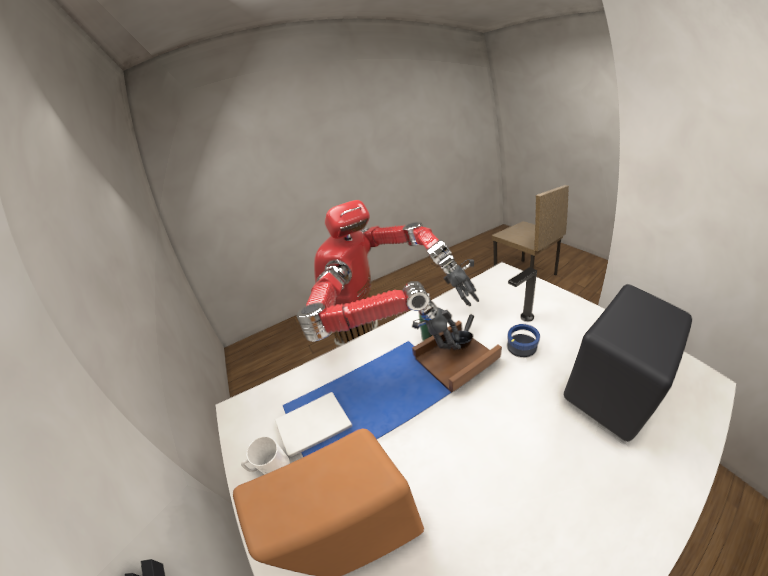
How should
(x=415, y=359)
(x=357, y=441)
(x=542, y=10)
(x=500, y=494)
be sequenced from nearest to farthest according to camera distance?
(x=357, y=441), (x=500, y=494), (x=415, y=359), (x=542, y=10)

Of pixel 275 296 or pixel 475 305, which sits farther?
pixel 275 296

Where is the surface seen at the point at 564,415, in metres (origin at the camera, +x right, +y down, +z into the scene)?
(0.529, 0.374, 0.685)

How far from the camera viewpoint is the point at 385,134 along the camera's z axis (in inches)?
103.82

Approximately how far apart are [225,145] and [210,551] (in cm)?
259.0

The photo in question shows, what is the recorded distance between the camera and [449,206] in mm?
3389

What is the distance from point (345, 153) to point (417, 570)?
2.856m

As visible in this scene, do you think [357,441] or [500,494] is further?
[500,494]

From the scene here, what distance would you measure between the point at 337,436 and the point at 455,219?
10.483 feet

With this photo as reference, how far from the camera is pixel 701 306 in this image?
30.88 inches

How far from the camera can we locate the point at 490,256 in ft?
10.642

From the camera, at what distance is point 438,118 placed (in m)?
2.843

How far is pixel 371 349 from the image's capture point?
1.109m

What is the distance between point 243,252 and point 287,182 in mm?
738

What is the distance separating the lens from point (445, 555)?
0.447 metres

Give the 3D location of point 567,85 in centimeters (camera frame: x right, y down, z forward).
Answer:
(198.7, -219.3, 217.5)

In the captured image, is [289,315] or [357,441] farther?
[289,315]

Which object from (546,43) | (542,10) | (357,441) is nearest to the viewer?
(357,441)

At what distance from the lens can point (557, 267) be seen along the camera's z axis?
2612mm

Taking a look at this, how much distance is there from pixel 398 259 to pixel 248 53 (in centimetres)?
263.9

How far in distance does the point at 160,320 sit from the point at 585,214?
4040 mm

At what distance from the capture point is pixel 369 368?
101.5cm

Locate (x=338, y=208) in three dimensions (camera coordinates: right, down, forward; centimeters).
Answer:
(-19.7, -34.5, 122.4)
